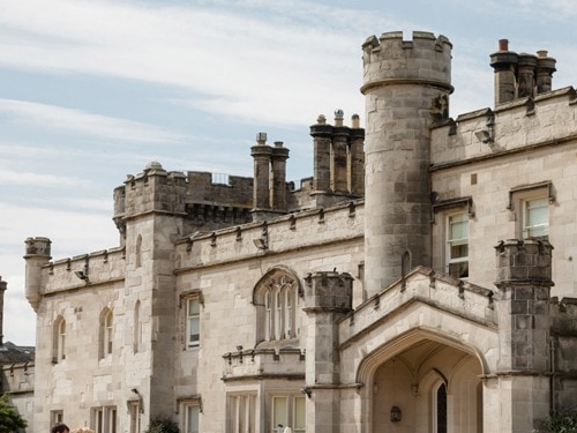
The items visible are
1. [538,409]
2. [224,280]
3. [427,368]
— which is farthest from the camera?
[224,280]

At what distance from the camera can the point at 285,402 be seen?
34721 mm

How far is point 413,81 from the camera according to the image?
109 ft

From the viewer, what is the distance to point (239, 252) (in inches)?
1543

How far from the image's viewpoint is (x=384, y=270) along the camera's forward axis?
108 feet

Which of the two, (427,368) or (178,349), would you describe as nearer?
(427,368)

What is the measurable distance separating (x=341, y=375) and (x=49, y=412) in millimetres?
17200

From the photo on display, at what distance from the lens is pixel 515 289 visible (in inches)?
1068

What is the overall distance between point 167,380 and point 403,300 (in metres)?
12.2

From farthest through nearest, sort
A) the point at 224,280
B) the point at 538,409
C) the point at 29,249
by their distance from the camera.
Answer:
the point at 29,249 → the point at 224,280 → the point at 538,409

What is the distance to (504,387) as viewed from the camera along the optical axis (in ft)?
89.3

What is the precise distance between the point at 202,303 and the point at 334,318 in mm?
9127

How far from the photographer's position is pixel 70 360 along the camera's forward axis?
45805mm

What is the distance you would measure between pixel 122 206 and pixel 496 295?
79.5 feet

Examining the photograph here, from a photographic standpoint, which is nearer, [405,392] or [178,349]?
[405,392]

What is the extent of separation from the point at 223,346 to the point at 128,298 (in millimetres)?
4080

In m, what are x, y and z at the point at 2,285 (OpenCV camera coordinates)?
(-9.77, 2.37, 54.52)

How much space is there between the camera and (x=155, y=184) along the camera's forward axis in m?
41.1

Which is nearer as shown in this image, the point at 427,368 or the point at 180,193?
the point at 427,368

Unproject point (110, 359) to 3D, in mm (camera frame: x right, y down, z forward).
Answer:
(-4894, 3928, 43703)

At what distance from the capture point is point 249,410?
116ft

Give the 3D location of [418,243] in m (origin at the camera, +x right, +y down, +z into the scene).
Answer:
(2.69, 0.55, 32.94)

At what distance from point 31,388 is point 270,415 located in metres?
15.2
